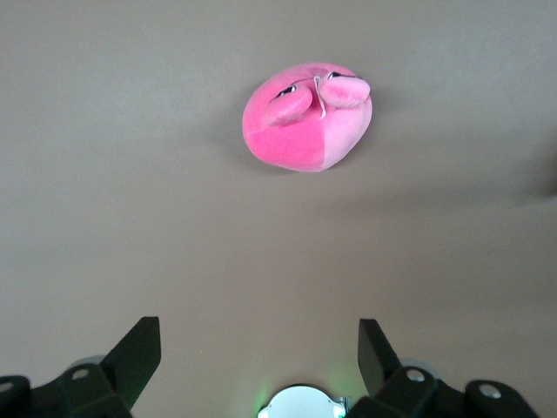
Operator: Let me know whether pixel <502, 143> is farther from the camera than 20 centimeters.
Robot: Yes
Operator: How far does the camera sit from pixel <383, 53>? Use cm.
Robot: Around 52.6 centimeters
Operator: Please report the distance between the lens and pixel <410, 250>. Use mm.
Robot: Around 597 millimeters
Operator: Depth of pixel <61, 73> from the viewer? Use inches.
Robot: Around 21.2 inches
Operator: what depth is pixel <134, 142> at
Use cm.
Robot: Around 56.2 centimeters
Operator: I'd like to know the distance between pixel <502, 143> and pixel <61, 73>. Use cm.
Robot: Around 72.7 centimeters
